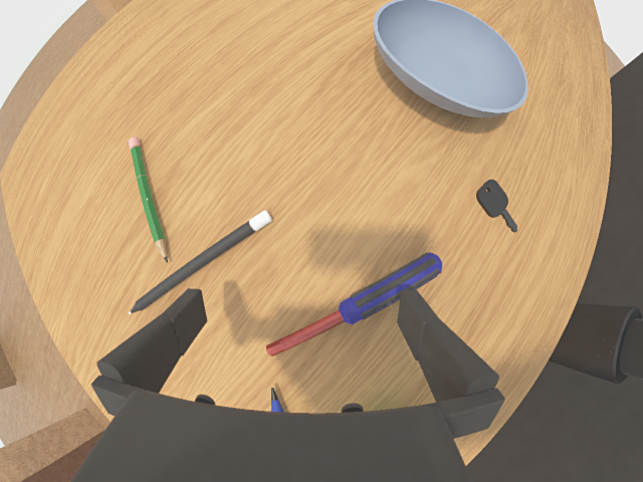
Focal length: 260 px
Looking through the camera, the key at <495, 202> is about 16.1 cm away.
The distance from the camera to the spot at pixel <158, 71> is 18.4 cm.
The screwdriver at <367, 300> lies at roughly 14.2 cm from the camera.
